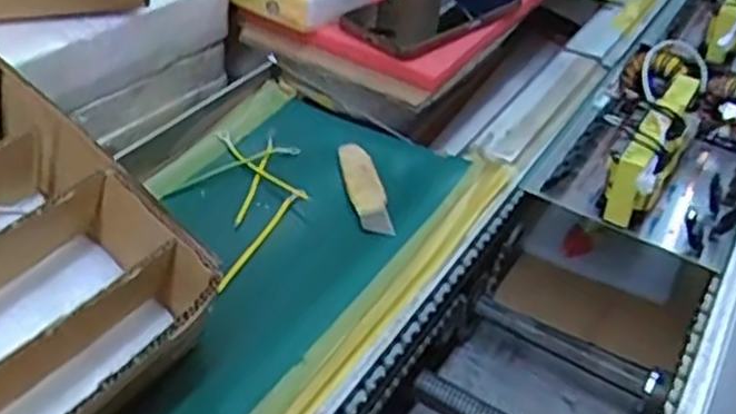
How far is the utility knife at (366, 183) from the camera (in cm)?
50.3
